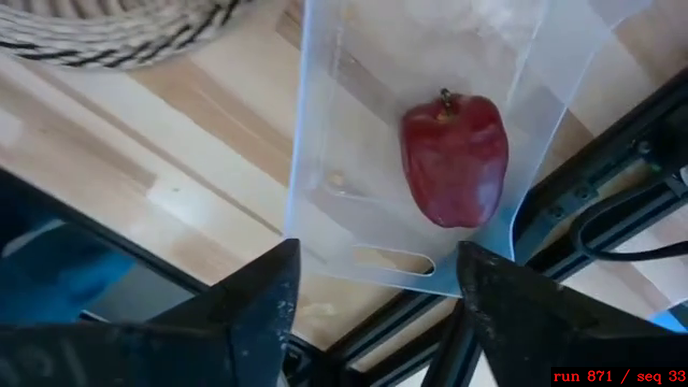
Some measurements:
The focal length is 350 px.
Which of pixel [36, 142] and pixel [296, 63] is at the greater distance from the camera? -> pixel [36, 142]
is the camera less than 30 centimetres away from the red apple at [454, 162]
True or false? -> true
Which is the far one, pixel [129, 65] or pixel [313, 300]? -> pixel [313, 300]
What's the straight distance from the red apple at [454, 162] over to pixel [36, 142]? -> 32.0 centimetres
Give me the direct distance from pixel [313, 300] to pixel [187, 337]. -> 31.3 centimetres
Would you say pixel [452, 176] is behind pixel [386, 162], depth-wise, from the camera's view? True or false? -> false
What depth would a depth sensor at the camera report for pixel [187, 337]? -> 4.8 centimetres
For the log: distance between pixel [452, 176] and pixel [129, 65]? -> 22.8 centimetres
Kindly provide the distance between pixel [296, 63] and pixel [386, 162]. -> 9.6 centimetres
